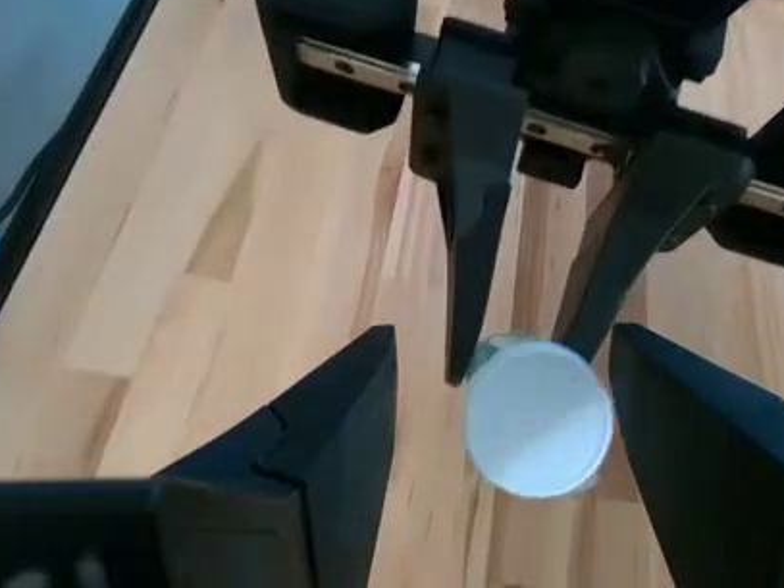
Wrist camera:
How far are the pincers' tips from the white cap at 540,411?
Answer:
12 mm
